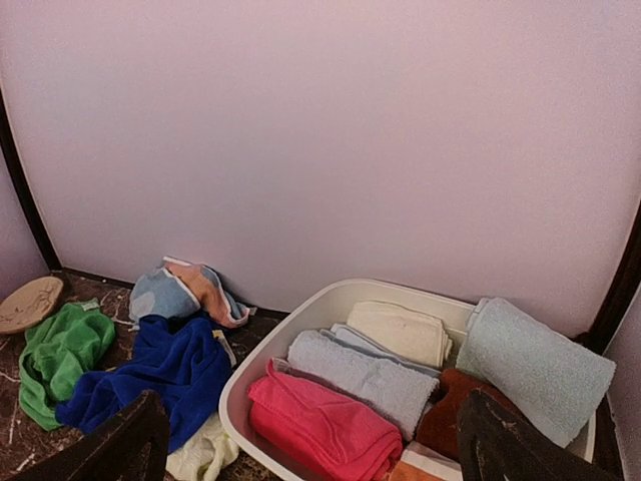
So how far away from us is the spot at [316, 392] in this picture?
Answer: around 32.0cm
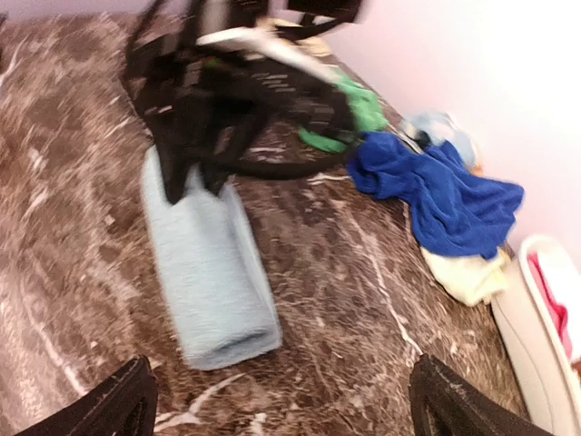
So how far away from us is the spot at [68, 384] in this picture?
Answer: around 13.6cm
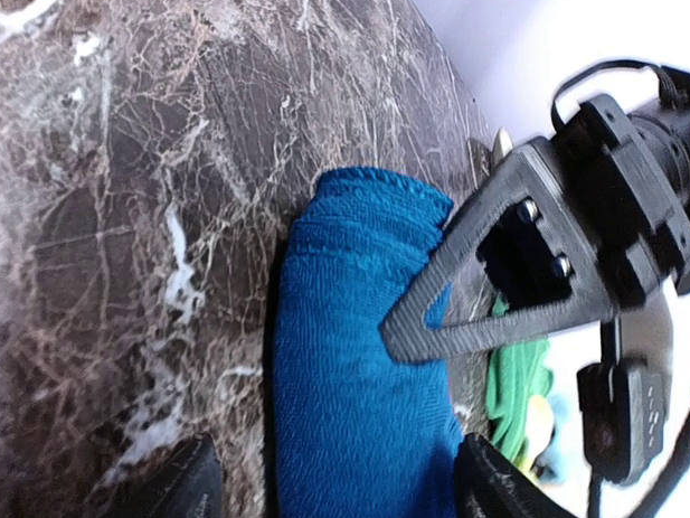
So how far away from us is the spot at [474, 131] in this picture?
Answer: around 46.0cm
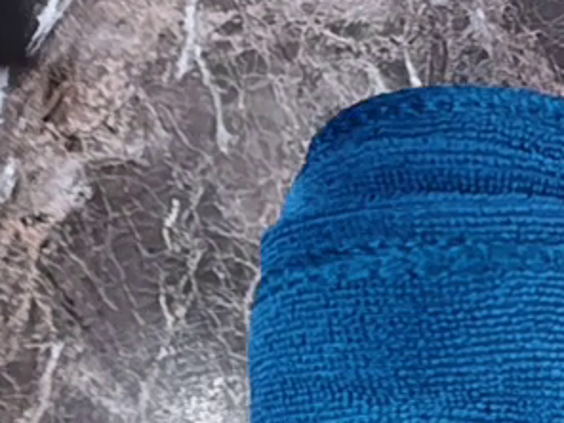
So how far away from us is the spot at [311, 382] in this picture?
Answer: around 8.2cm
